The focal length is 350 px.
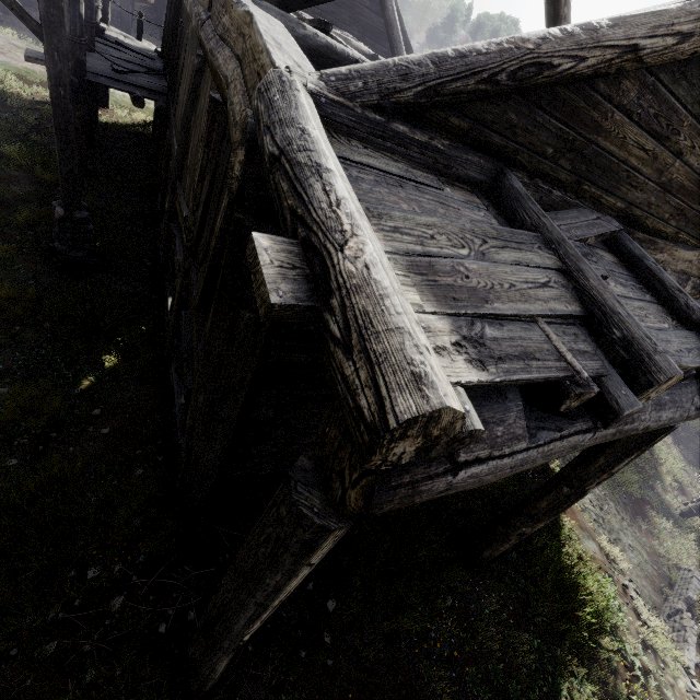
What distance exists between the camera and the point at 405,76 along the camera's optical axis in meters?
2.49

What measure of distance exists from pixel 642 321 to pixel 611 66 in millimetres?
2161

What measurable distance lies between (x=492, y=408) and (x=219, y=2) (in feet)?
18.8

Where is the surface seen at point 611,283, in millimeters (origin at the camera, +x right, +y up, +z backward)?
(2656, 671, -3549)

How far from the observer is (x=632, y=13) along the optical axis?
8.91 feet

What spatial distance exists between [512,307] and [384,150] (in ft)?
5.17

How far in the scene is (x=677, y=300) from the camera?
395 cm

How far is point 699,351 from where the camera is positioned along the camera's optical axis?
3.38m

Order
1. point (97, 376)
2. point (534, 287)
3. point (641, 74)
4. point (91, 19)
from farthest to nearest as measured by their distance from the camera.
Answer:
point (91, 19) > point (97, 376) > point (641, 74) > point (534, 287)

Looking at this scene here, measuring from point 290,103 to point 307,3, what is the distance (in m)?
5.09

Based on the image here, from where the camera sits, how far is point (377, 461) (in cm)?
137

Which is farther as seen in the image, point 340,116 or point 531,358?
point 340,116

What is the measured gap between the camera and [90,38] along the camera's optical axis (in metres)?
9.65

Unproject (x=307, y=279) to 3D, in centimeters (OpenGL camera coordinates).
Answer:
(-19, 32, -157)

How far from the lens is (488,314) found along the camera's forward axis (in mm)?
2020

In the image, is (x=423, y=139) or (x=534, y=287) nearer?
(x=534, y=287)

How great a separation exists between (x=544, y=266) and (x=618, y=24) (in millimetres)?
1951

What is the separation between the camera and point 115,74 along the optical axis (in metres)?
9.25

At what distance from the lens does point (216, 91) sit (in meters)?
4.10

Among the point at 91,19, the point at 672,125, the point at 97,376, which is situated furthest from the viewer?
the point at 91,19

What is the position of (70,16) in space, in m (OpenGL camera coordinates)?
(-6.15, 7.33, -7.71)

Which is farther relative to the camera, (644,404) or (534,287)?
(644,404)

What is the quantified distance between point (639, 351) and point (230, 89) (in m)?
4.06
